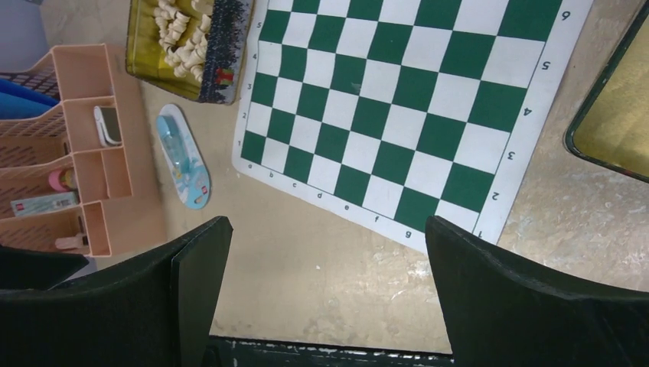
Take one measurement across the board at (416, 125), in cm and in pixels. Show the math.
True size ~ 34.2 cm
Edges: (236, 125), (542, 125)
Size in pixels = 542 - 236 = 306 px
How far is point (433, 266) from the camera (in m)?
0.14
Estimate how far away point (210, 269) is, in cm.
12.5
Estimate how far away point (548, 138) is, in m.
0.27
